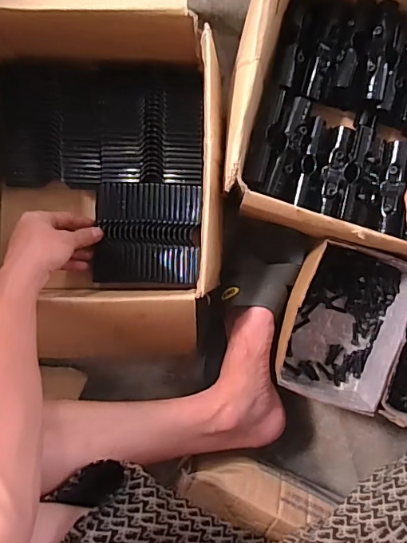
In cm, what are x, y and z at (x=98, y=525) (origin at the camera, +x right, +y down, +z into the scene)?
(-8.8, 22.5, 43.1)

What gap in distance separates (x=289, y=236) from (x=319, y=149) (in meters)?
0.124

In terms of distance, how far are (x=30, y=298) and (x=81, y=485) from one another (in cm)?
18.6

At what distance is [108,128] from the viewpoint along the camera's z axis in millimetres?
633

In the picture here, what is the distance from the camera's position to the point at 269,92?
580 millimetres

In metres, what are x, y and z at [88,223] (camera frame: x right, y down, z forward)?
(-0.142, -0.064, 0.618)

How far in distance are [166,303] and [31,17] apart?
0.357 m

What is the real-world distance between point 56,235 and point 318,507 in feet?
1.472

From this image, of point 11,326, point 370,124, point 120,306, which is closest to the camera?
point 11,326

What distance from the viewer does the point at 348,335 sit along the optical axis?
63.1cm

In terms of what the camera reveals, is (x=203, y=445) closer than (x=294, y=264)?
Yes

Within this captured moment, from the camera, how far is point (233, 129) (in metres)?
0.528

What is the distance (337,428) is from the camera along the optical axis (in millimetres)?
638

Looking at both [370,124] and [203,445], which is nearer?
[203,445]

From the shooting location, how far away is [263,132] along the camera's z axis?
0.573 m

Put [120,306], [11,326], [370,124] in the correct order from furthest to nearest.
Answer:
[370,124] > [120,306] > [11,326]

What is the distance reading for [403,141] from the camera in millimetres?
588

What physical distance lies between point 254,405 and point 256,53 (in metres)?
0.415

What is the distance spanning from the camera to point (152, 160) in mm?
612

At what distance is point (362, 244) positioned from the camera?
507 millimetres

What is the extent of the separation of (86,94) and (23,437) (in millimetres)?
458

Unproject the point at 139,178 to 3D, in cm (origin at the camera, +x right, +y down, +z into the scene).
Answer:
(-7.8, -12.3, 61.1)

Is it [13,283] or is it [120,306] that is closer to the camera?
[13,283]
